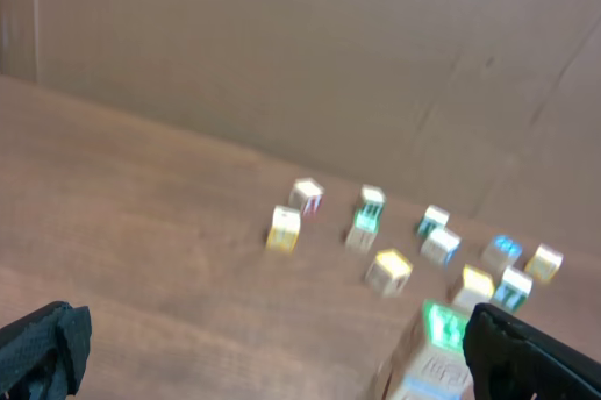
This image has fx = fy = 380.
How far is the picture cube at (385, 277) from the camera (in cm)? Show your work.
Real size ≈ 4.7 cm
Endpoints: (378, 291), (400, 254)
Size in pixels = √((400 - 378)² + (291 - 254)²) = 43 px
Depth = focal length · real size / size in pixels = 380 · 4.7 / 43 = 41.5 cm
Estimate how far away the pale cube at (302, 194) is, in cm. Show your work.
Real size ≈ 3.7 cm
Endpoints: (292, 191), (319, 201)
Size in pixels = √((319 - 292)² + (201 - 191)²) = 29 px
Depth = focal length · real size / size in pixels = 380 · 3.7 / 29 = 48.5 cm
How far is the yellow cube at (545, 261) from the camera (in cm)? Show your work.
Real size ≈ 4.4 cm
Endpoints: (535, 277), (553, 250)
Size in pixels = √((553 - 535)² + (277 - 250)²) = 32 px
Depth = focal length · real size / size in pixels = 380 · 4.4 / 32 = 52.3 cm
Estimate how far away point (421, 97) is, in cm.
55.4
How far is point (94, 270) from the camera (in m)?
0.32
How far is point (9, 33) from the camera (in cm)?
63.6
